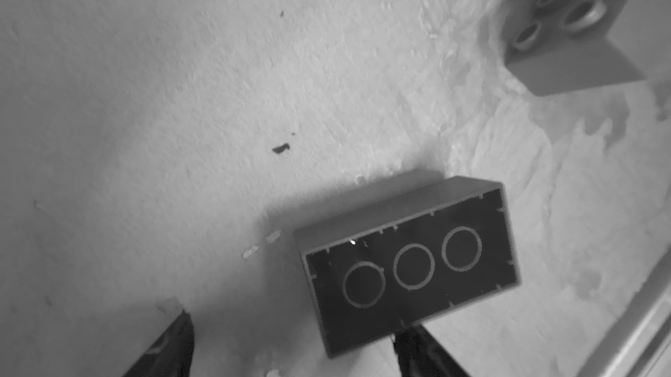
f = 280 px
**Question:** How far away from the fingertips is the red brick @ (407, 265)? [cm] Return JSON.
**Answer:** {"value_cm": 4.3}

